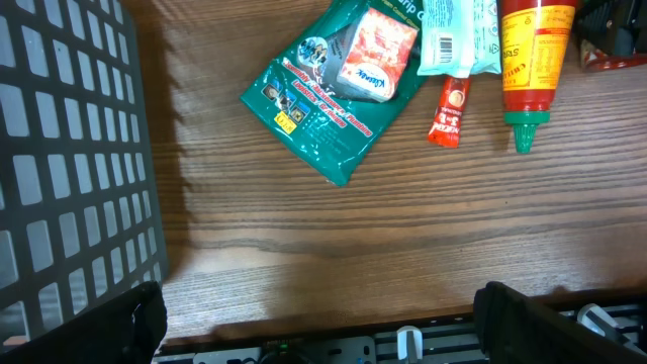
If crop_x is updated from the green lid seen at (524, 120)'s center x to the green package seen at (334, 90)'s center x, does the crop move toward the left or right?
Left

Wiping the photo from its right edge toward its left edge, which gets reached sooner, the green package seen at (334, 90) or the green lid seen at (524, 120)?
The green lid

